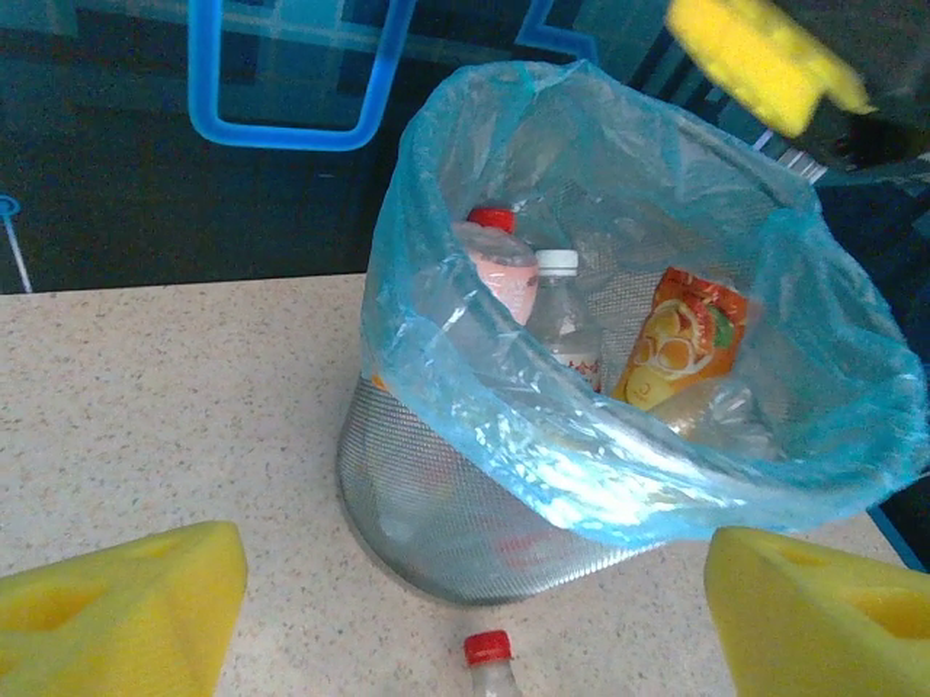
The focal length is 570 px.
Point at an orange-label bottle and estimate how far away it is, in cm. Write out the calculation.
Position in the image: (676, 334)
Opposite edges: (642, 330), (732, 367)
Apparent size = √((732 - 642)² + (367 - 330)²) = 97 px
Real size ≈ 5.7 cm
Depth = focal length · real size / apparent size = 570 · 5.7 / 97 = 33.5 cm
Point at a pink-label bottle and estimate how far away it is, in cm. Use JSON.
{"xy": [502, 269], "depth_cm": 27.5}
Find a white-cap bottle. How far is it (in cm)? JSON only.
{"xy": [560, 312], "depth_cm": 41.2}
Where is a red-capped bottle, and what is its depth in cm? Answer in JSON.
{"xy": [487, 654], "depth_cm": 35.6}
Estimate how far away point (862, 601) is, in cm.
6.8
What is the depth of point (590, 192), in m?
0.367
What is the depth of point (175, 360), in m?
0.436
